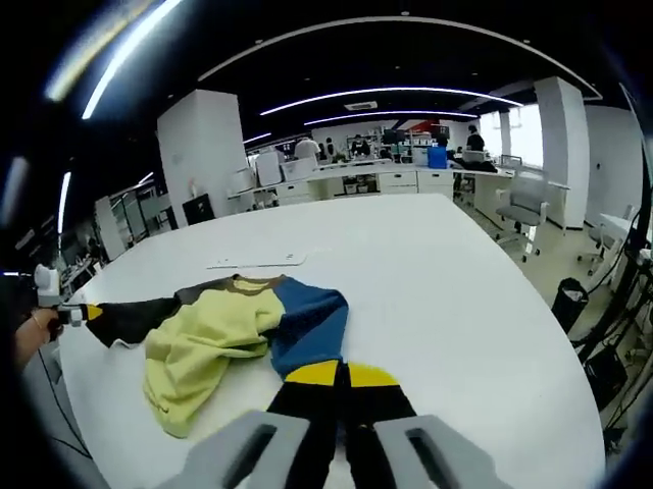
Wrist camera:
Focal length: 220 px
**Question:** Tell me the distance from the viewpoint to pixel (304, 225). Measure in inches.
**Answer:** ~27.6 in

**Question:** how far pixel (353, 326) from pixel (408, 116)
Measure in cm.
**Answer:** ~716.8 cm

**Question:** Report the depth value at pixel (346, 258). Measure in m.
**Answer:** ~0.451 m

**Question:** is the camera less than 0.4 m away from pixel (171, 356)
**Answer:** yep

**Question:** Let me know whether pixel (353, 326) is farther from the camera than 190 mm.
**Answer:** yep

